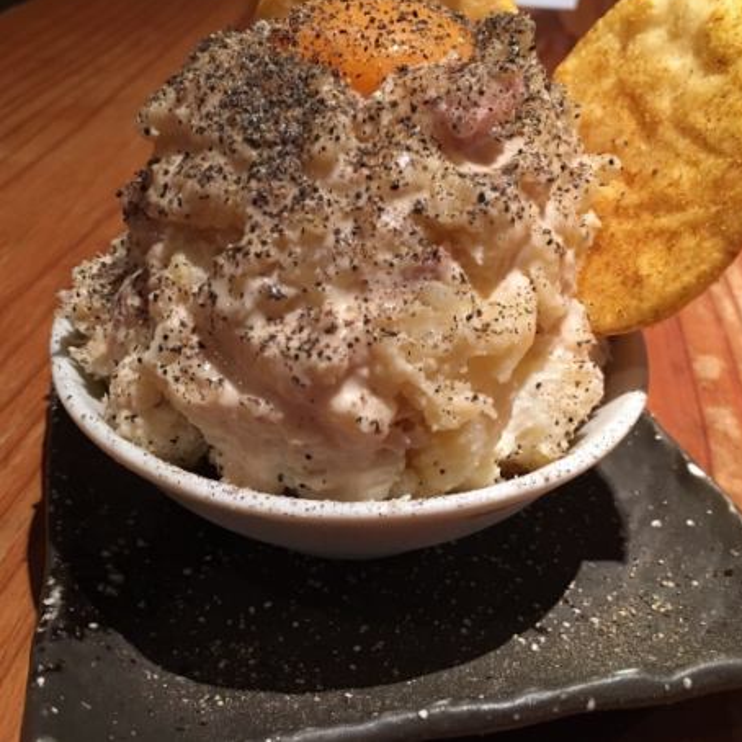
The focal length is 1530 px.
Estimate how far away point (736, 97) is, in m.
0.328
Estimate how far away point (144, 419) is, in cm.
31.0
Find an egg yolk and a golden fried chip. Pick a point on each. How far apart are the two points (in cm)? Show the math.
Egg yolk: at (378, 35), depth ≈ 33.3 cm
Golden fried chip: at (680, 141), depth ≈ 34.1 cm
Gap across the image ≈ 7.1 cm
Depth gap = 34.1 - 33.3 = 0.8 cm
Total distance = √(gap across the image² + depth gap²) = √(7.1² + 0.8²) = 7.1 cm
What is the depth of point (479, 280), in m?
0.312
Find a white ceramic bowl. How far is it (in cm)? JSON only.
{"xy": [365, 518], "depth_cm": 29.4}
